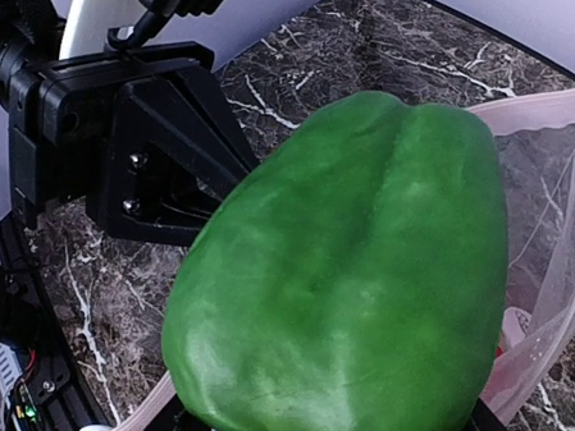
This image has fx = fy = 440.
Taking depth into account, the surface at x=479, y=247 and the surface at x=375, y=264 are 2 cm apart.
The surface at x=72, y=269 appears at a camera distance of 52 cm.
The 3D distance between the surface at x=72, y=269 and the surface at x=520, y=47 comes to 68 cm.
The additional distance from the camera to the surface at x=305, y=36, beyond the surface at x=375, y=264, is 55 cm.
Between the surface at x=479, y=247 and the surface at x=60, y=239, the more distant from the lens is the surface at x=60, y=239.
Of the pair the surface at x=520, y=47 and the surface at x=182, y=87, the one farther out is the surface at x=520, y=47.
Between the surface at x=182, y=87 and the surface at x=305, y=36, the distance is 53 cm.
